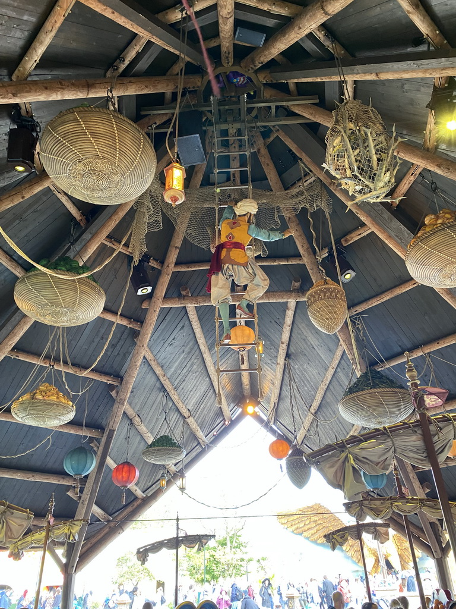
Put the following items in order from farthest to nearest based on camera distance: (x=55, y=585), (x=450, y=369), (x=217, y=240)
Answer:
(x=55, y=585) > (x=450, y=369) > (x=217, y=240)

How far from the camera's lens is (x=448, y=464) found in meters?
7.08

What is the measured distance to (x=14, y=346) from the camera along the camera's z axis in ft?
21.4

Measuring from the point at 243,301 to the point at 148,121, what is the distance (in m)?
2.28

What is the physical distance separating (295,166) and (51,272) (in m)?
4.07

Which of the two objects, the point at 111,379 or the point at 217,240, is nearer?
the point at 217,240

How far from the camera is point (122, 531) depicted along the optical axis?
31.8 feet

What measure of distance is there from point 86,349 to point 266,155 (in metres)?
4.08

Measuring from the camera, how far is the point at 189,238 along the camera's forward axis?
606 cm

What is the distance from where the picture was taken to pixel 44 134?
9.38 feet

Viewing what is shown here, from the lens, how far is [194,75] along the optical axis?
15.4 ft

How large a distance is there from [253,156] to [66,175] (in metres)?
4.14

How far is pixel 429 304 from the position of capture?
6383mm

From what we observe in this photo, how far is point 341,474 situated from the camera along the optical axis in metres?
4.90

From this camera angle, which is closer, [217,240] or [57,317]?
[57,317]

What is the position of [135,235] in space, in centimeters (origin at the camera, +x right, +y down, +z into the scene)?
(-100, -75, 500)

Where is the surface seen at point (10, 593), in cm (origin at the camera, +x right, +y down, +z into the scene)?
(-617, 820, 1309)

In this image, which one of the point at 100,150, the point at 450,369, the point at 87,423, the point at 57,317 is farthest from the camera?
the point at 87,423

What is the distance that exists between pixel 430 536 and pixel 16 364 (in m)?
7.18

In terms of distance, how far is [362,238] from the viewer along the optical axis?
256 inches

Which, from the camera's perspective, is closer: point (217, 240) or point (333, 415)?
point (217, 240)

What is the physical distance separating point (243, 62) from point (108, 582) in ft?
55.2

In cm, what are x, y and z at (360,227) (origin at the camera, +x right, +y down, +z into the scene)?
(182, -106, 635)
